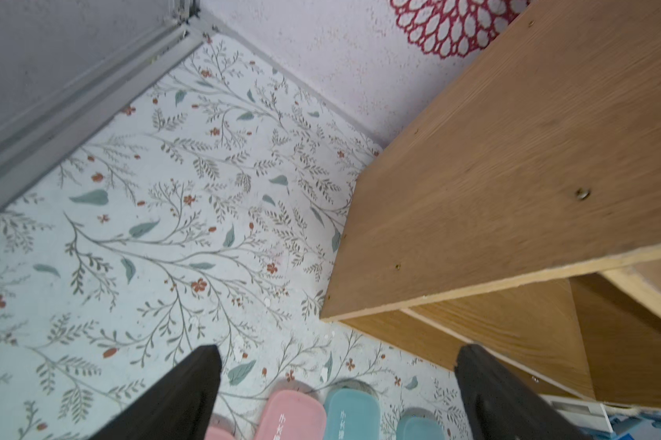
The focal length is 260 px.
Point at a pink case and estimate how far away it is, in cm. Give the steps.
Position in the image: (294, 418)
Opposite edges: (260, 418), (326, 418)
Size in pixels = 326 - 260 = 66 px
Actual size: about 7.5 cm
Depth = focal length * actual size / size in pixels = 260 * 7.5 / 66 = 29.5 cm
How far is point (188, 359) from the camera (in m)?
0.08
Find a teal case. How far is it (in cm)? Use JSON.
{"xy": [352, 430], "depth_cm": 31.7}
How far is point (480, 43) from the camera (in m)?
0.41
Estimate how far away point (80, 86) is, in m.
0.36
